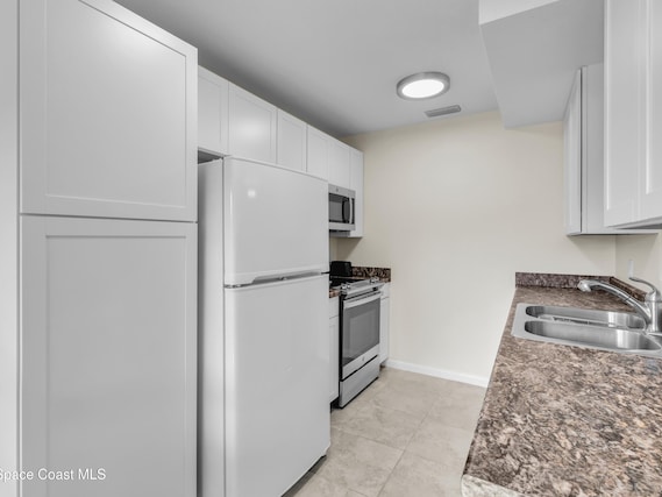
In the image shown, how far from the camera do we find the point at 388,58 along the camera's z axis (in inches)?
84.5

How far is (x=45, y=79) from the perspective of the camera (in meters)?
0.97

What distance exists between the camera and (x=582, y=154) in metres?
1.90

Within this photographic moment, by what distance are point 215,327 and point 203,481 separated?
2.30ft

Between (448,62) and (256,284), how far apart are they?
1.85 metres

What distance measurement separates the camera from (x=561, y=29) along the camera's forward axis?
4.59ft

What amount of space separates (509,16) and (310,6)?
888mm

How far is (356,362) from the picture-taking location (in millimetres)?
2837

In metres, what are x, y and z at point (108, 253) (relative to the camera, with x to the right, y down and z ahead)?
(-0.75, 0.02, 1.12)

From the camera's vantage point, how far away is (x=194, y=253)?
140 cm

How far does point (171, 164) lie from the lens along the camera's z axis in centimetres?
132

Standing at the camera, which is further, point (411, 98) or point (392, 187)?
point (392, 187)

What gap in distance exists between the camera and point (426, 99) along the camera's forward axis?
2738mm

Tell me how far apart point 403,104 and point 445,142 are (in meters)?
0.63

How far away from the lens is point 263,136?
7.53 ft

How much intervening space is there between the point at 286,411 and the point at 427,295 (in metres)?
2.01

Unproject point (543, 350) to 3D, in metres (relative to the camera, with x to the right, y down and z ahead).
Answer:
(0.74, 0.36, 1.21)

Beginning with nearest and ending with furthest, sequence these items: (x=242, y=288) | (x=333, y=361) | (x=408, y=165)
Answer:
(x=242, y=288) < (x=333, y=361) < (x=408, y=165)

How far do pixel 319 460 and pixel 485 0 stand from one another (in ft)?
7.96

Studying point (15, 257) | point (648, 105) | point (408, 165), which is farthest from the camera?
point (408, 165)

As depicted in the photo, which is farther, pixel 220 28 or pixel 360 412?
pixel 360 412

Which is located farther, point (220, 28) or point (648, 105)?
point (220, 28)

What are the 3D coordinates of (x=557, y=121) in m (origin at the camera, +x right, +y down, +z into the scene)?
(1.79, -1.01, 2.76)
